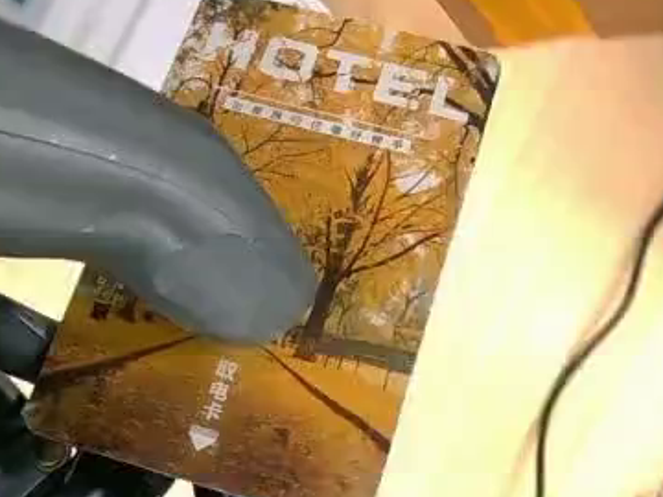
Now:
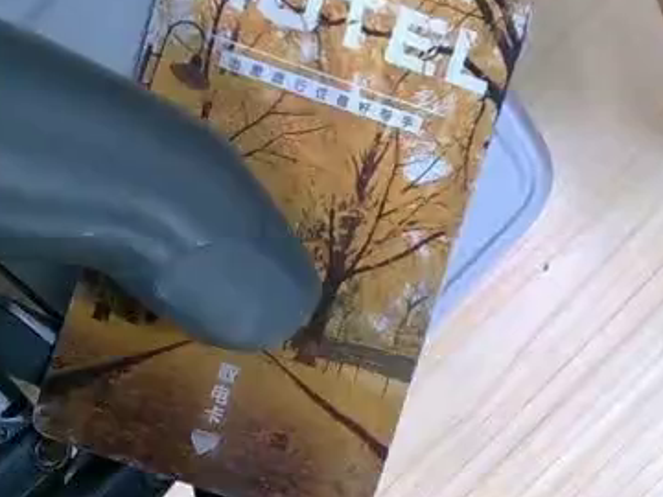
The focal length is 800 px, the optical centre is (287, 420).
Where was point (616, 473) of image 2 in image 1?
[485, 274]
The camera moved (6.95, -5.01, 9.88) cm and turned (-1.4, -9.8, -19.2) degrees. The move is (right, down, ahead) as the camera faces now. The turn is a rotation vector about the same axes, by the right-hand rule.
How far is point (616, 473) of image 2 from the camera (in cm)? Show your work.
In image 1: (485, 274)
Lens distortion: small
With the camera's turn undone = (485, 274) rotated by (1.4, 9.8, 19.2) degrees = (681, 346)
Shift in y = 346 - 473 = -127 px
Pixels from centre = 346 - 420 = -74 px
Depth = (focal length * move down - pixels from centre * move ahead) / shift = (800 * (-5.01) - (-74) * 9.88) / (-127) = (-4008 - (-731.12)) / (-127) = -3276.88 / (-127) = 25.8 cm
